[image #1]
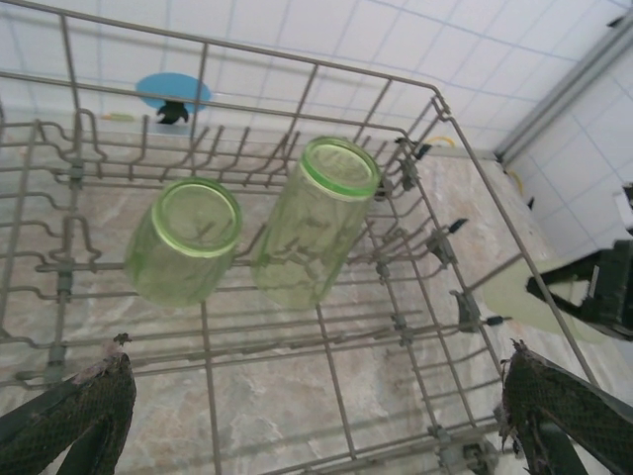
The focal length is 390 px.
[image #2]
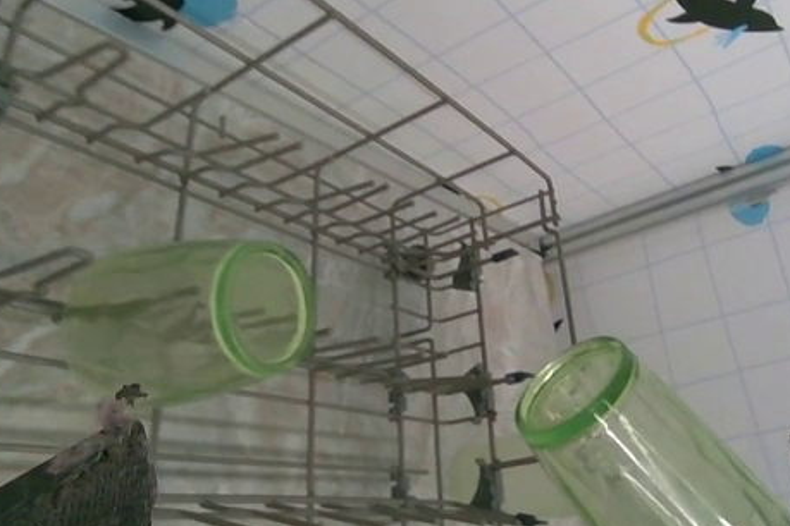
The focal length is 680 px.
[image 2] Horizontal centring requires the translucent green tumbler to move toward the left.
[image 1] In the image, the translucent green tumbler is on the left.
